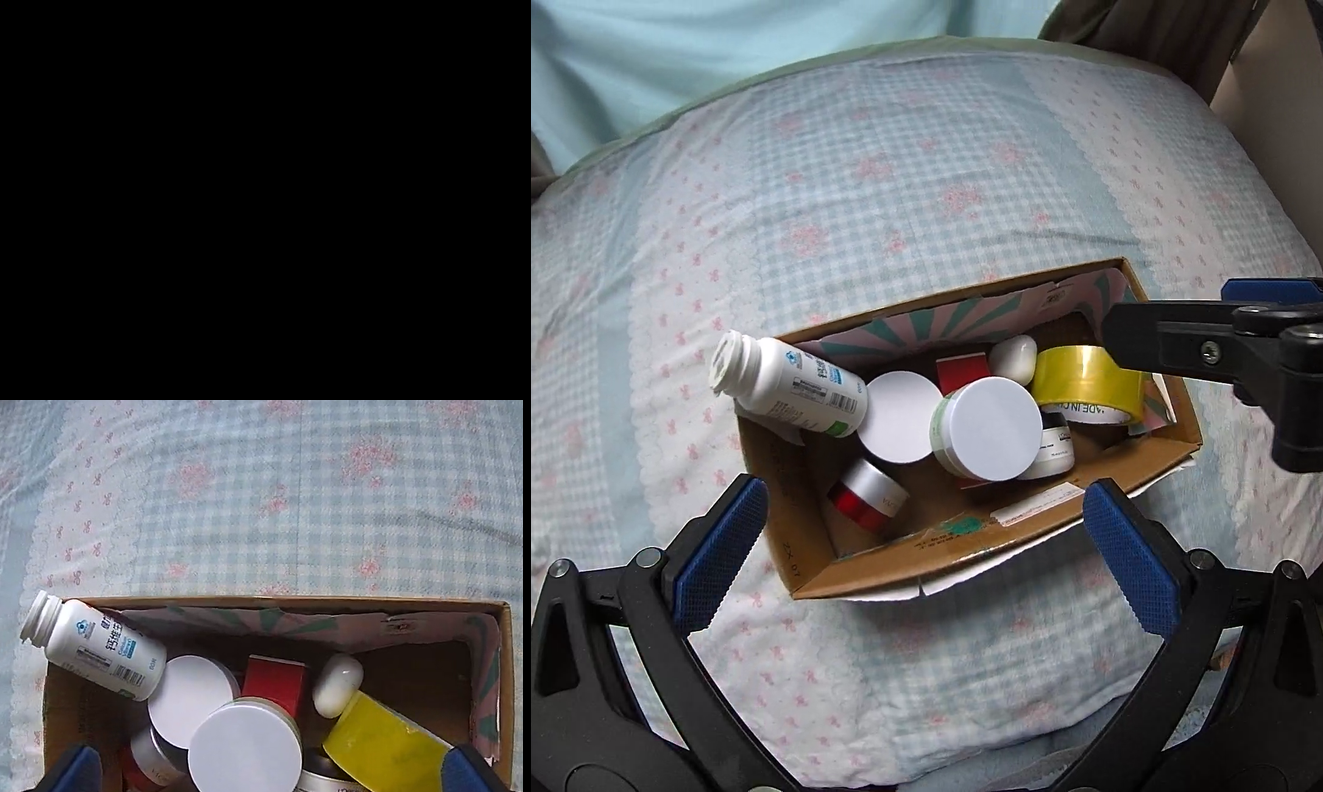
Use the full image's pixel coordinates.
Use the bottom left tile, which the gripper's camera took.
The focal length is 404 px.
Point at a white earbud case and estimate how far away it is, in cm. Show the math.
Pixel: (336, 683)
Edge pixels: (320, 714), (352, 657)
Span in pixels = sqrt((352 - 320)**2 + (714 - 657)**2) = 65 px
Real span ~ 4.3 cm
Depth = focal length * real span / span in pixels = 404 * 4.3 / 65 = 26.7 cm
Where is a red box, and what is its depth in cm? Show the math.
Pixel: (274, 681)
Edge pixels: (244, 677), (304, 692)
Span in pixels = sqrt((304 - 244)**2 + (692 - 677)**2) = 62 px
Real span ~ 4.4 cm
Depth = focal length * real span / span in pixels = 404 * 4.4 / 62 = 28.7 cm
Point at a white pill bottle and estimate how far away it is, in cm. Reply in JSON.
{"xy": [97, 652], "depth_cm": 25.8}
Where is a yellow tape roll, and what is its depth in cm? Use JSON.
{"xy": [389, 763], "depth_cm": 20.0}
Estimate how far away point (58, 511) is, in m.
0.432
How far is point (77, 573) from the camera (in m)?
0.403
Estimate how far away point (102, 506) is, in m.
0.408
